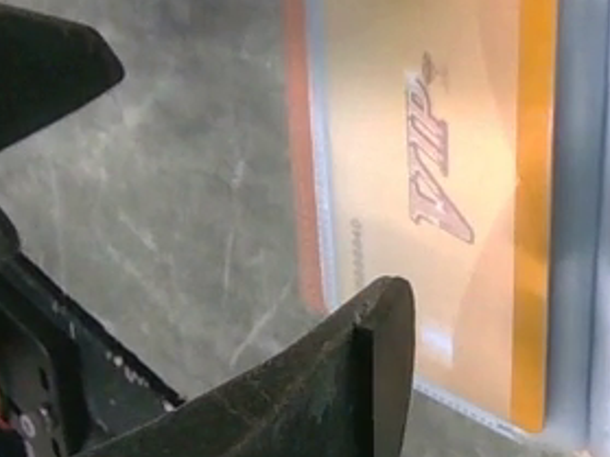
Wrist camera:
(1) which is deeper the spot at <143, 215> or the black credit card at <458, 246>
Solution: I can't answer that: there isn't a black credit card in the photo.
(2) Compute the depth of the spot at <9, 370> in camera coordinates. Answer in cm.
Solution: 42.1 centimetres.
(3) What's the camera depth reading for the spot at <600, 156>? Answer in cm.
Solution: 14.4 centimetres.
(4) Does this frame include the yellow-orange credit card? Answer yes or no.
Solution: Yes.
